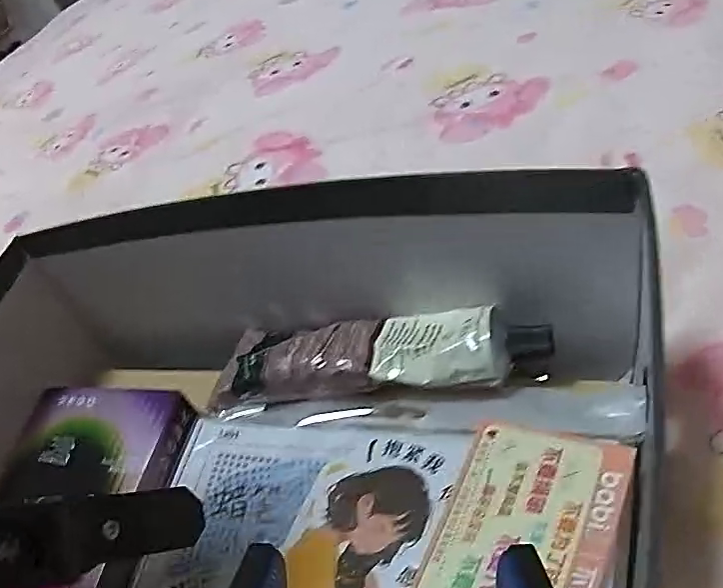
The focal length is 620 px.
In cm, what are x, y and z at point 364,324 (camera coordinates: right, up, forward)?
(0.1, -1.2, 25.1)

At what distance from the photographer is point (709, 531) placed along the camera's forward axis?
17.5cm

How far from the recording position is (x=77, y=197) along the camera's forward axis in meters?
0.501

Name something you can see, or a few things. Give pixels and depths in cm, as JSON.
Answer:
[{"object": "purple screen-protector box", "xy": [88, 440], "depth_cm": 26.1}, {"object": "tube", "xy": [397, 350], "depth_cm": 23.2}, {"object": "cartoon girl", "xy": [358, 525], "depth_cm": 18.9}]

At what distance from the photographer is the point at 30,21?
7.651 feet

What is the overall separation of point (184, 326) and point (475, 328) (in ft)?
0.494

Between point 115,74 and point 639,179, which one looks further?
point 115,74

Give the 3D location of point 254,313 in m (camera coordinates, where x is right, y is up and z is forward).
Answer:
(-0.049, -0.008, 0.278)

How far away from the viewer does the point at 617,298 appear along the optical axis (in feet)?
0.690

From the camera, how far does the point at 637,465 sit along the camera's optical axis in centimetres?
17.4

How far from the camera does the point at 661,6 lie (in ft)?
1.407

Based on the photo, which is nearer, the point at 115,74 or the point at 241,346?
the point at 241,346

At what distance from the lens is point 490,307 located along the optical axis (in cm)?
22.5

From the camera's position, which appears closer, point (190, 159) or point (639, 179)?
point (639, 179)

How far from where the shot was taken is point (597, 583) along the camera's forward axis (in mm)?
149

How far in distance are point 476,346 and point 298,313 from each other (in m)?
0.087

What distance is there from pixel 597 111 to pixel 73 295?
32.2 cm

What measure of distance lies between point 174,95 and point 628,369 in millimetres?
508
